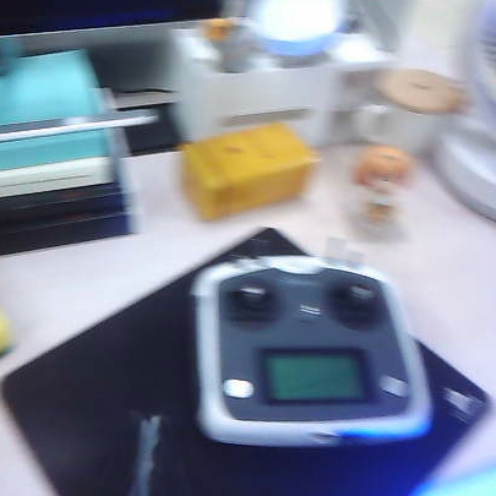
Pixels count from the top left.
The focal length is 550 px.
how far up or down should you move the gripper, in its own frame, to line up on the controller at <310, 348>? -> You'd move 22.9 cm down.
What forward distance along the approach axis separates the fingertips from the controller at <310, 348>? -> It's 26.1 cm.
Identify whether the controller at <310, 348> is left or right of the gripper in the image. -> right
